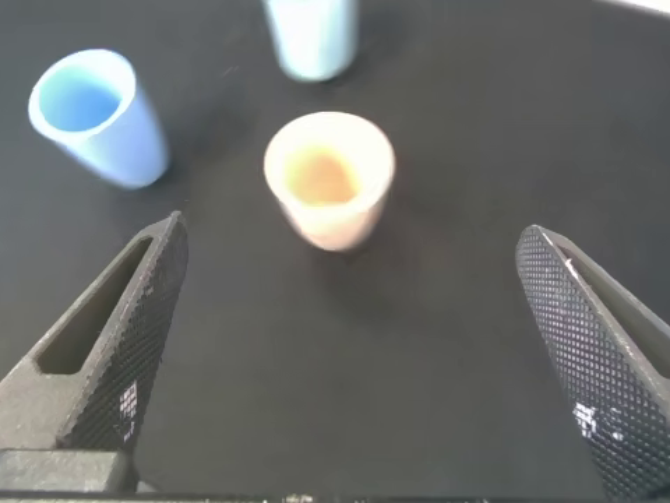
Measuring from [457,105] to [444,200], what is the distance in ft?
0.34

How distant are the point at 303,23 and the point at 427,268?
22.8cm

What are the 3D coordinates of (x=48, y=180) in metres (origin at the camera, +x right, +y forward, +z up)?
(-0.281, 0.433, 0.069)

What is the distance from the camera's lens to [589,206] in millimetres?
397

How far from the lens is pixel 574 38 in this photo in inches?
18.25

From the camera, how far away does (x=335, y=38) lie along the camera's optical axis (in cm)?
40.2

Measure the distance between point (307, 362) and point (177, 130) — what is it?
0.26 meters

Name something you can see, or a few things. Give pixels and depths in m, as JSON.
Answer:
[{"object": "cream cup", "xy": [327, 179], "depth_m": 0.364}]

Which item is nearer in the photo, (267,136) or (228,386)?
(228,386)

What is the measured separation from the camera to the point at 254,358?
1.196ft

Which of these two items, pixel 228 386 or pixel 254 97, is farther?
pixel 254 97

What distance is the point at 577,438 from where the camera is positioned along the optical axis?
335 mm

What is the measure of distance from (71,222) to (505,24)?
474 mm

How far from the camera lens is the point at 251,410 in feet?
1.15

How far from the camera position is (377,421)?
344 mm

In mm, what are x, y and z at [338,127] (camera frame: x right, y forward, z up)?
(2, 317, 86)

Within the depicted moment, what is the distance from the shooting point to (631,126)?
1.394 ft
